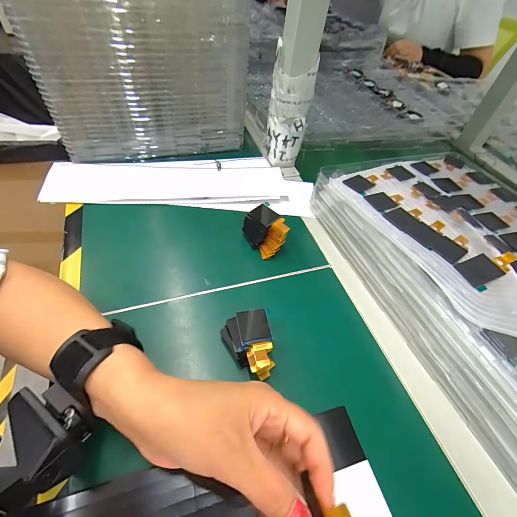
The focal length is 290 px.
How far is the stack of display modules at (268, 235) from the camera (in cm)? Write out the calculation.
Edge pixels: (247, 212), (280, 248)
Physical size ≈ 6.0 cm
Apparent size = sqrt((280 - 247)^2 + (248 - 212)^2) = 49 px
Depth = focal length * physical size / apparent size = 290 * 6.0 / 49 = 35.5 cm
